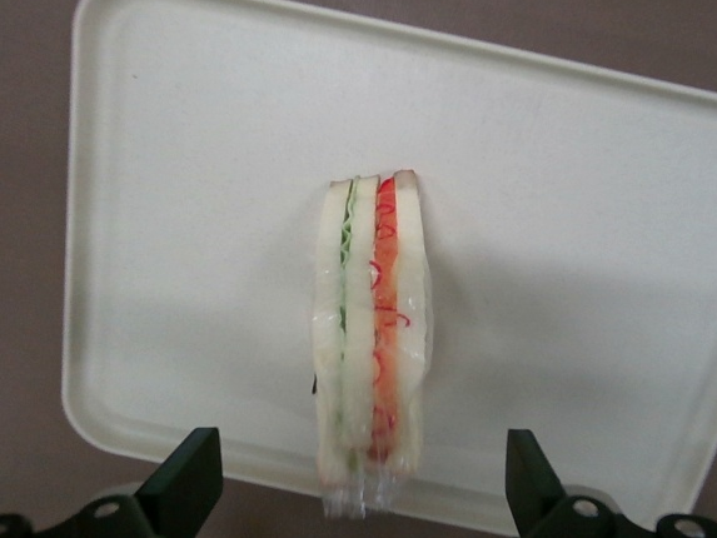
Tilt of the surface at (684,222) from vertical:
90 deg
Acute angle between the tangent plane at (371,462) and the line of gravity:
86 deg
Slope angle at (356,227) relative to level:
50 deg
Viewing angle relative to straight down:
15 deg
